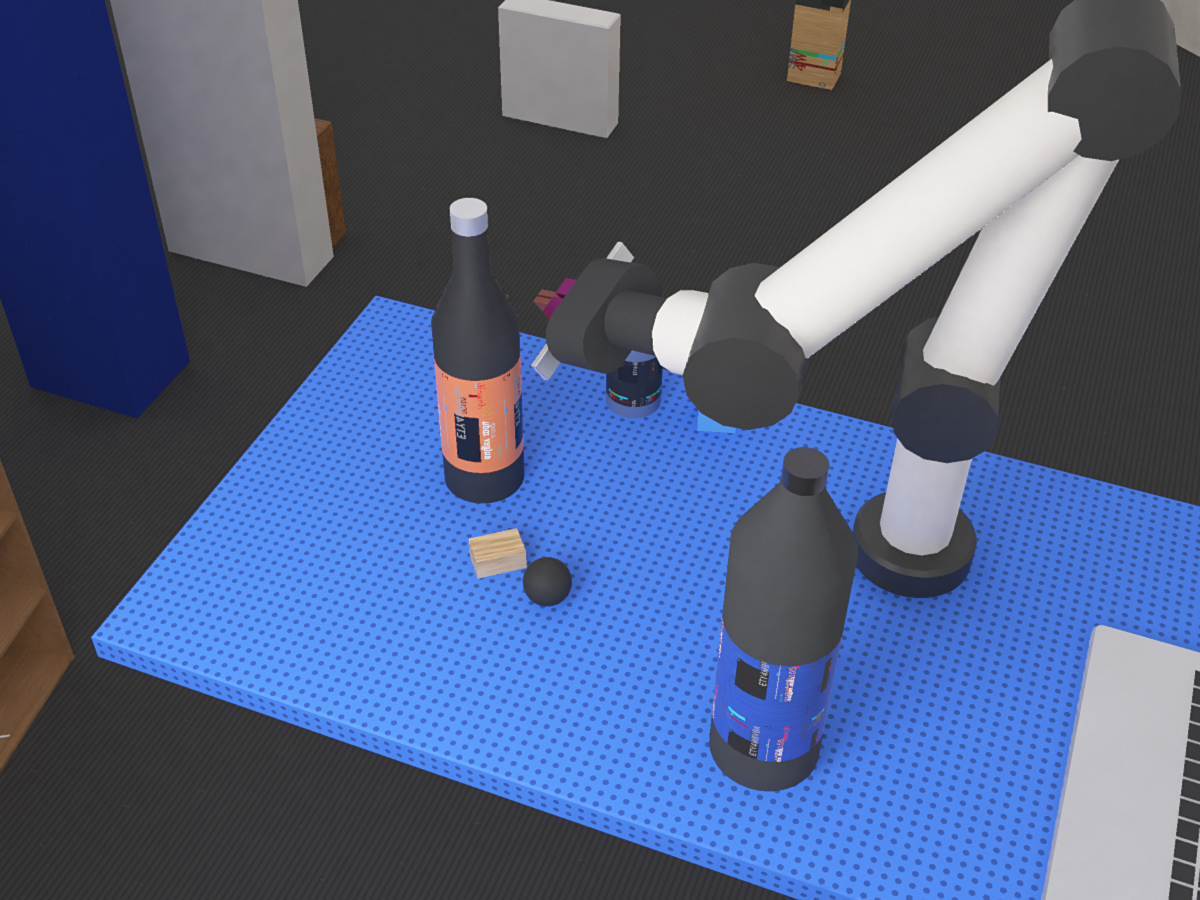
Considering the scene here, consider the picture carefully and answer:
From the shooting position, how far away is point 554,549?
4.300ft

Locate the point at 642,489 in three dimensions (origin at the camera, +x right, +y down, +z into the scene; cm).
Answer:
(4.0, 3.7, 136.8)

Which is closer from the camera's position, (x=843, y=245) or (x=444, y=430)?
(x=843, y=245)

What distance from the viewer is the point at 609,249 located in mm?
3199

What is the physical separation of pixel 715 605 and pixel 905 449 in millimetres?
213

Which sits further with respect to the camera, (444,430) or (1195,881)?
(444,430)

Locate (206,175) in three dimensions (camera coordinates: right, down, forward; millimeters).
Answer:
(-807, -563, 2978)

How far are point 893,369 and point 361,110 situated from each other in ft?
5.06

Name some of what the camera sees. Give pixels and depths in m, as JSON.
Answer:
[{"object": "bottle", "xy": [781, 628], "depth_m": 0.994}]

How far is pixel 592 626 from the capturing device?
1246mm

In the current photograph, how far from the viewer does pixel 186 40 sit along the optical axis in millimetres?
2766

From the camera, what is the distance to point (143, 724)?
226.1 centimetres

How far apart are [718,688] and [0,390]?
7.113ft

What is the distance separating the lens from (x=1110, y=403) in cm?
284.1

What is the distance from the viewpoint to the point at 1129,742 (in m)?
1.15

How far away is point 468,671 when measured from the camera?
3.966 feet

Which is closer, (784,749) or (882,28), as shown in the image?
(784,749)

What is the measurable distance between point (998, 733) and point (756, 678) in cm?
25.5
